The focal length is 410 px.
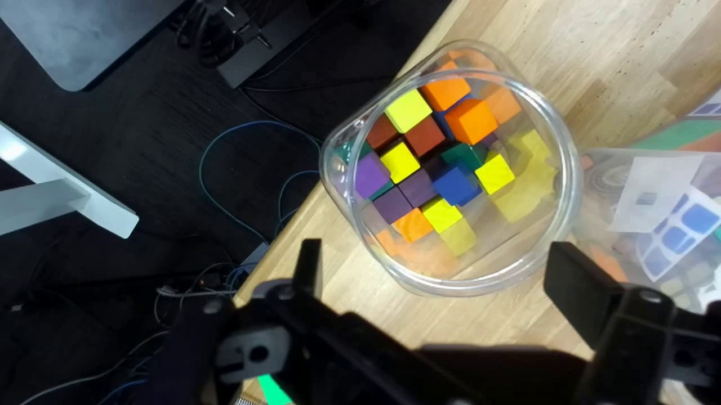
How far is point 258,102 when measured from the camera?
113.2 centimetres

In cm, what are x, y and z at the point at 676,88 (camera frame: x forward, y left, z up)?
(38.3, -29.2, 10.8)

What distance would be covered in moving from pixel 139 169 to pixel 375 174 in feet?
3.600

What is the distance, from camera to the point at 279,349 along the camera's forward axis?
114 millimetres

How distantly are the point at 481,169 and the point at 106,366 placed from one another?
4.992ft

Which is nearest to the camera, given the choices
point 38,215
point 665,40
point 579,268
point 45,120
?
point 579,268

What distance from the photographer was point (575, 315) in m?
0.140

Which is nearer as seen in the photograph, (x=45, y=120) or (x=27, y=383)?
(x=45, y=120)

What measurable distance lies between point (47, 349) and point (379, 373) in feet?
5.639

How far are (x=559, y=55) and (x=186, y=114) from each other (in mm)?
1021

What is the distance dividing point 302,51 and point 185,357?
1.097 m

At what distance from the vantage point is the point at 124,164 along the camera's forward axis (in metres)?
1.196

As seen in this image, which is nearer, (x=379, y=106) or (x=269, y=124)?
(x=379, y=106)

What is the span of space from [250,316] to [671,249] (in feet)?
0.942

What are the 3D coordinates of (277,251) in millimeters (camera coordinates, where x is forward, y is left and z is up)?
(445, 90, -50)

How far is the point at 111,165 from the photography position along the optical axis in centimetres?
119.7

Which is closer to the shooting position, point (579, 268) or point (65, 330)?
point (579, 268)

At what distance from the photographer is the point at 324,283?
0.450 meters

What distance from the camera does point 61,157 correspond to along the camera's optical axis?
3.902ft

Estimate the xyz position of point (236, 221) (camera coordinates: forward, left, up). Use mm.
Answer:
(1240, 372, -52)

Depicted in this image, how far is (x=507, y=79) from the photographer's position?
20.3 centimetres

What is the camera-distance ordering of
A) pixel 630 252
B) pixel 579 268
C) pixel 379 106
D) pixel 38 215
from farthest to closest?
pixel 38 215 > pixel 630 252 > pixel 379 106 > pixel 579 268

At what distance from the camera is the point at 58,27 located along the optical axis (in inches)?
14.60
